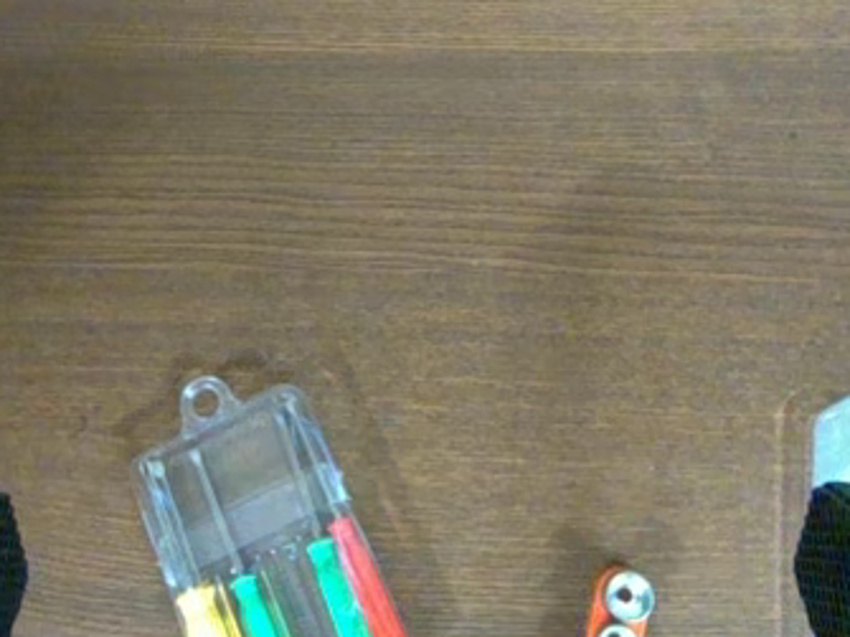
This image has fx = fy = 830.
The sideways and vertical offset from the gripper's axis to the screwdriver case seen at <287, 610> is 46 mm left and 179 mm down.
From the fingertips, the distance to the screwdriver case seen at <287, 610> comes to 230 mm.
